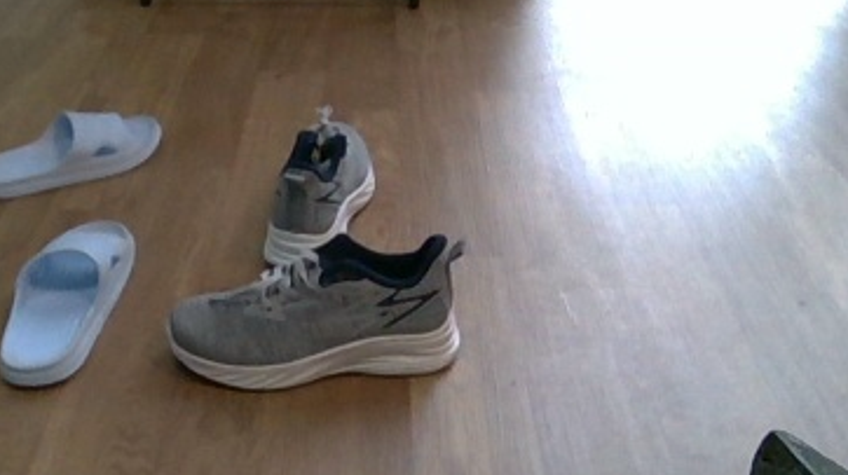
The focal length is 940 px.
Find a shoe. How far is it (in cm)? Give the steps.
Pixel: (350, 310)
Edge pixels: (170, 326), (450, 297)
Size in pixels = sqrt((450 - 170)**2 + (326 - 297)**2) = 281 px
Real size ~ 24.9 cm
Distance from the camera = focal length * real size / size in pixels = 940 * 24.9 / 281 = 83.3 cm
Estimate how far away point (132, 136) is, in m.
1.169
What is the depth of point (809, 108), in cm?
127.2
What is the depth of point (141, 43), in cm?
150.5
